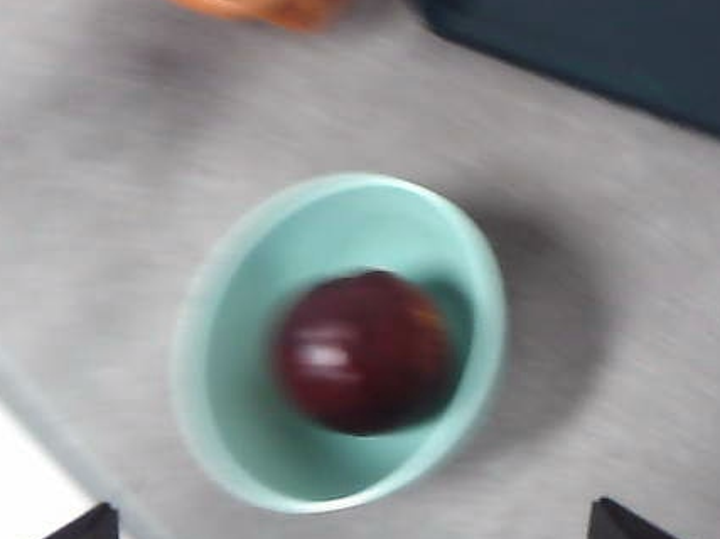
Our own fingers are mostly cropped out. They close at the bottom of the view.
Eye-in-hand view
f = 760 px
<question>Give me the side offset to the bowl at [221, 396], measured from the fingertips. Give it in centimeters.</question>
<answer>Left: 4.9 cm</answer>
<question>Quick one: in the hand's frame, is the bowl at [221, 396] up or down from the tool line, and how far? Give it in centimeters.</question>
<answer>Down: 4.8 cm</answer>
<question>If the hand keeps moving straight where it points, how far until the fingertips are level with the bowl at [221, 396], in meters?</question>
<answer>About 0.151 m</answer>
